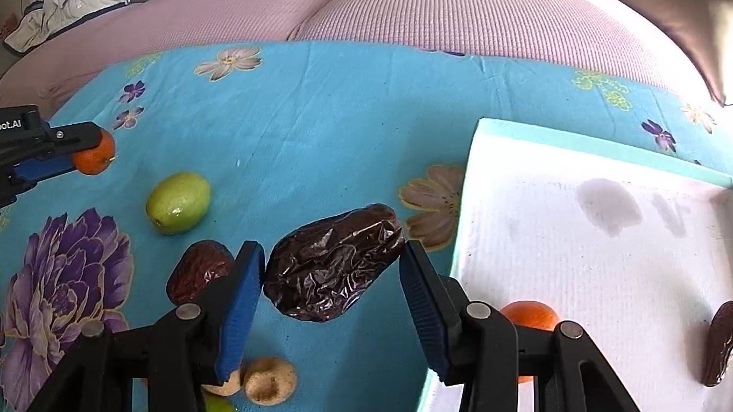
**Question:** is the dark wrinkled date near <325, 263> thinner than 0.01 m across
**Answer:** no

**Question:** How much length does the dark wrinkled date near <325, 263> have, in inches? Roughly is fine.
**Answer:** 2 in

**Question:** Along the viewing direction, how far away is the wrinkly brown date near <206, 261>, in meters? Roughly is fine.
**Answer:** 0.17 m

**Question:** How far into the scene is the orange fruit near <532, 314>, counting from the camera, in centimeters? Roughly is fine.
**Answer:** 11 cm

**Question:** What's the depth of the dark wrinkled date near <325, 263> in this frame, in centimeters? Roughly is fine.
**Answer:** 11 cm

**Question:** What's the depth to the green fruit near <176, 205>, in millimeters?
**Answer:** 204 mm

